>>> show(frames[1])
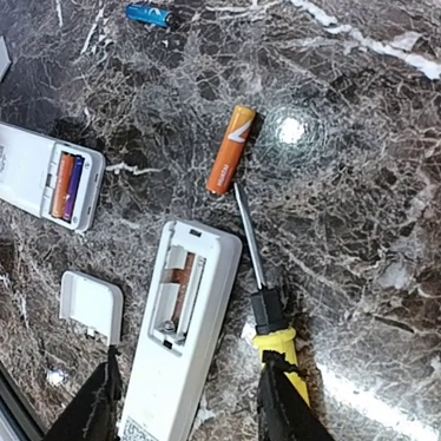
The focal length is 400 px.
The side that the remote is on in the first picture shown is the left.
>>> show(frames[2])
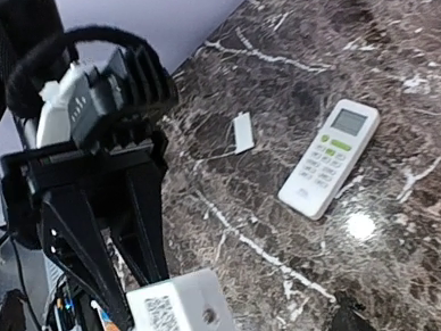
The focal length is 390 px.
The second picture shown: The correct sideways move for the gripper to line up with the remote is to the right.
